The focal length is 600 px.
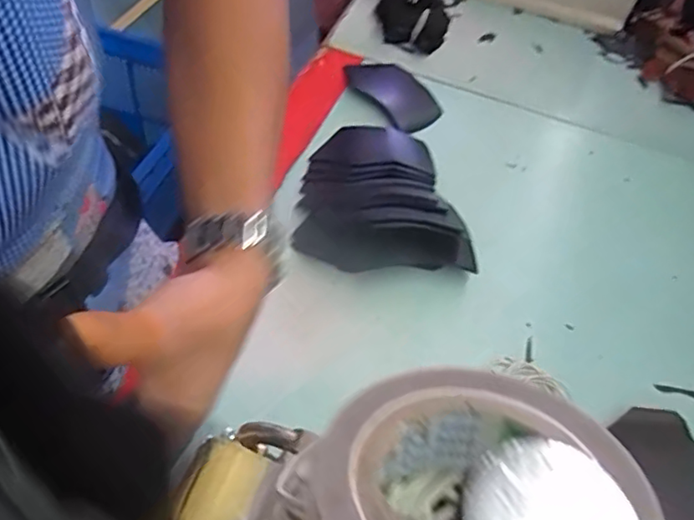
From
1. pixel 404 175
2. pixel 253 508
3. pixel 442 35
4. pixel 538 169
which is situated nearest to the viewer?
pixel 253 508

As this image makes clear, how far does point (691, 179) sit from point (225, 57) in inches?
22.82

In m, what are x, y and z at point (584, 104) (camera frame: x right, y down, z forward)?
(0.291, -0.191, 0.806)

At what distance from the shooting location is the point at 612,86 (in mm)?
831

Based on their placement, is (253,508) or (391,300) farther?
(391,300)

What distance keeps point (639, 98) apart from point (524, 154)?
0.789 ft

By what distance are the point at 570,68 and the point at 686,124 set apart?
0.507 ft

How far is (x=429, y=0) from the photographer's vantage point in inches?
32.31

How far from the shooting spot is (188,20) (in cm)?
33.1

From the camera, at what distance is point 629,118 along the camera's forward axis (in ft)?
2.63

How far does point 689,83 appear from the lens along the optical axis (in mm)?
822

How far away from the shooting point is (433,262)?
56.4cm

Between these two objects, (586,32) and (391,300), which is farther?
(586,32)

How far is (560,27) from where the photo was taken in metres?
0.88

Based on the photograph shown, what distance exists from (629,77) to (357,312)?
53.9 centimetres

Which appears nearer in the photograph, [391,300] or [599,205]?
[391,300]

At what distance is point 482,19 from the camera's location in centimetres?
88.4

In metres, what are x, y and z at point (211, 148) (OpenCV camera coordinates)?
(-0.073, -0.059, 0.316)

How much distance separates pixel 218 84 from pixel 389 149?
37.0cm

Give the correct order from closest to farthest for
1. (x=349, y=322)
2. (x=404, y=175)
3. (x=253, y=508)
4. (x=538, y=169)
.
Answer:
(x=253, y=508), (x=349, y=322), (x=404, y=175), (x=538, y=169)

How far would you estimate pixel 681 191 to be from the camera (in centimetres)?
69.4

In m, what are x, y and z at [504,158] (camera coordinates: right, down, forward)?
(0.169, -0.109, 0.694)

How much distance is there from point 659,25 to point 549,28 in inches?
5.42
